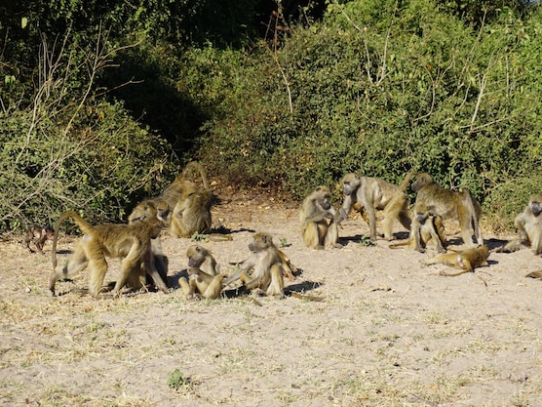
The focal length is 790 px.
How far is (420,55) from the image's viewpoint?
15624 mm

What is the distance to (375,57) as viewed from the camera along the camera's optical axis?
1640 centimetres

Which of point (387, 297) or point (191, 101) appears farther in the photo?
point (191, 101)

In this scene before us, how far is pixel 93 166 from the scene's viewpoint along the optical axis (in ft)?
43.4

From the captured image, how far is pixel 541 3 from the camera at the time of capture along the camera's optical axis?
20627mm

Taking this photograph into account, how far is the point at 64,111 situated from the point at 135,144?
149 centimetres

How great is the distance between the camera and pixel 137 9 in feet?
61.5

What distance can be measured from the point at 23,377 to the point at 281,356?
228 centimetres

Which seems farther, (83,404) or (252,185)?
(252,185)

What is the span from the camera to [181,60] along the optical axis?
64.0ft

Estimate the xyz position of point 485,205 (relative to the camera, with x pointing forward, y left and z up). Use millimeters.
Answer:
(14009, -3796, -34)

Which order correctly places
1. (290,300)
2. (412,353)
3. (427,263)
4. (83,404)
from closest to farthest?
(83,404) < (412,353) < (290,300) < (427,263)

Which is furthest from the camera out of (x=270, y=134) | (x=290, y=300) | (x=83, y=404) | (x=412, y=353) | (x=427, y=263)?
(x=270, y=134)

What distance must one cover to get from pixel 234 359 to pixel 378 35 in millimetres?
11649

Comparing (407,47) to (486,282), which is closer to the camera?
(486,282)

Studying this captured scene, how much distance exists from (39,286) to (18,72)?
233 inches

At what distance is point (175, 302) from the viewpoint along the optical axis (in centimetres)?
877

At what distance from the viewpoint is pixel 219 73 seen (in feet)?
63.5

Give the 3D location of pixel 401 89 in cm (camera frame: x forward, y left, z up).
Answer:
(1544, -253, 222)

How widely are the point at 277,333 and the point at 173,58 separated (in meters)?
12.5

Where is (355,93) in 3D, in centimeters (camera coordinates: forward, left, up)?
(1583, -168, 220)

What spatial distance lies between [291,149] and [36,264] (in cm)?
649

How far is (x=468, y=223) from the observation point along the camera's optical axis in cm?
1179
